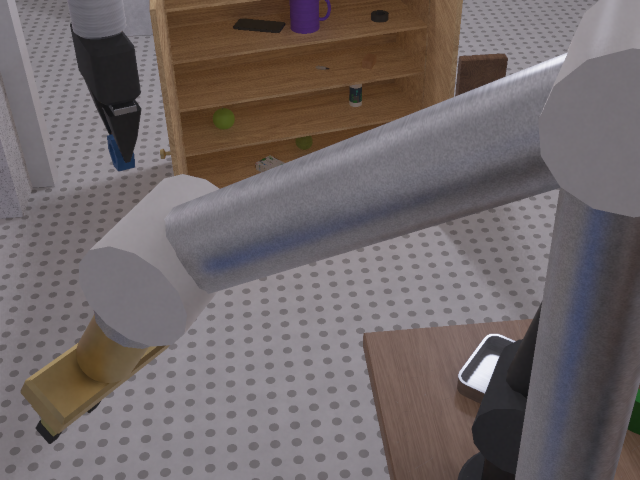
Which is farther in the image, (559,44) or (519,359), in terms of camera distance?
(559,44)

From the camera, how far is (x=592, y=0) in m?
3.902

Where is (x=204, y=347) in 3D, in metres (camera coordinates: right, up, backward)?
(-0.296, -0.275, -2.063)

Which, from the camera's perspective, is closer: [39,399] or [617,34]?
[617,34]

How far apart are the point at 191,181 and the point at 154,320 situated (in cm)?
8.7

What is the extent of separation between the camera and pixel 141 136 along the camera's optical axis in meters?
2.924

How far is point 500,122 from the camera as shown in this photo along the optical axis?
339 mm

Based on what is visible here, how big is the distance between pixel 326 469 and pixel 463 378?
856 millimetres

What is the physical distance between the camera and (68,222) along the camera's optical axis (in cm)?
250.7

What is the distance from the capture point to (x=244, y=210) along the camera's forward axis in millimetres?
415

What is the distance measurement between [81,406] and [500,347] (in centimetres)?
61.4

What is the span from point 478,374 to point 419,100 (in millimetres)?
1804

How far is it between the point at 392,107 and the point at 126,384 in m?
1.318

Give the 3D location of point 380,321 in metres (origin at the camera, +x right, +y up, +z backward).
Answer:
(0.160, -0.216, -2.130)

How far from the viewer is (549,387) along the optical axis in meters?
0.417

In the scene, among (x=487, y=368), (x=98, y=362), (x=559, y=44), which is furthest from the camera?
(x=559, y=44)

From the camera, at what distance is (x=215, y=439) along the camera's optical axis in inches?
72.02

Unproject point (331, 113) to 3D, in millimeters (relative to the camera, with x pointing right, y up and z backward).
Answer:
(39, 424, -2701)

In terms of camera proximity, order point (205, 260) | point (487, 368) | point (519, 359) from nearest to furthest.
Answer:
point (205, 260), point (519, 359), point (487, 368)

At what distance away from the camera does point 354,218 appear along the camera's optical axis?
38.4 centimetres

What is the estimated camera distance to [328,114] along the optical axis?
2.695 m

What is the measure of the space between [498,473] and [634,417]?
0.755ft
